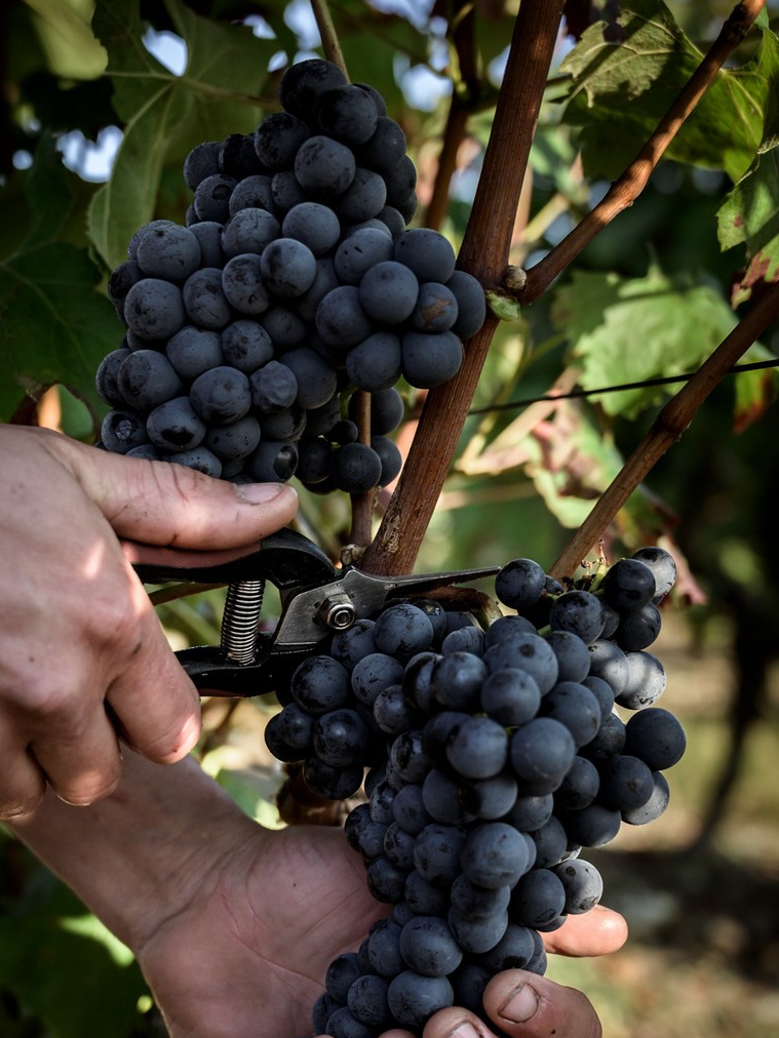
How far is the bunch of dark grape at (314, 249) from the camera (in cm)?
35.5
